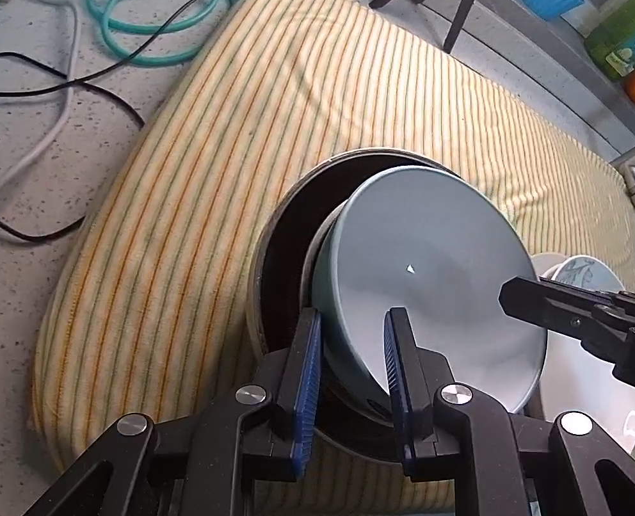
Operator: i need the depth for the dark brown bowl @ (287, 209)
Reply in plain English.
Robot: Measured from the camera, the dark brown bowl @ (287, 209) is 15.0cm away.
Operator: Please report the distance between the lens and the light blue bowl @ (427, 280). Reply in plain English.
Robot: Relative to the camera, the light blue bowl @ (427, 280) sits at a depth of 17.3cm.
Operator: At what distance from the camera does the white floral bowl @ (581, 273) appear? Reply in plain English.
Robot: The distance between the lens and the white floral bowl @ (581, 273) is 26.3cm.
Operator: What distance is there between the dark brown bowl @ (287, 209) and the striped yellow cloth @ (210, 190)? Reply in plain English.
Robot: Between the dark brown bowl @ (287, 209) and the striped yellow cloth @ (210, 190), the distance is 8.7cm.
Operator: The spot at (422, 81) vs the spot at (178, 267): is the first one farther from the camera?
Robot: Yes
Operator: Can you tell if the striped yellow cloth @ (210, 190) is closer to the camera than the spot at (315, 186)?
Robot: No
